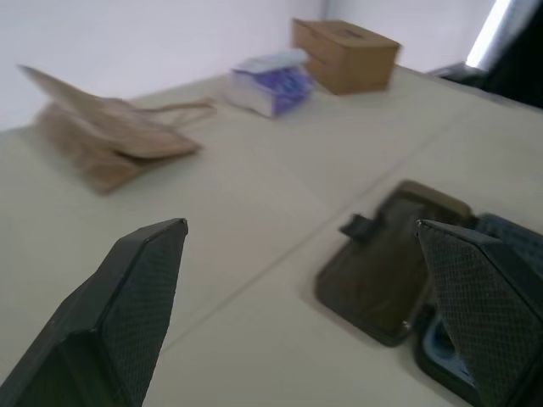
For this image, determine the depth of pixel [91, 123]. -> 39 centimetres
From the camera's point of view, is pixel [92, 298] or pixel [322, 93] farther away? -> pixel [322, 93]
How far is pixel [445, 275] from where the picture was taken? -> 9 centimetres
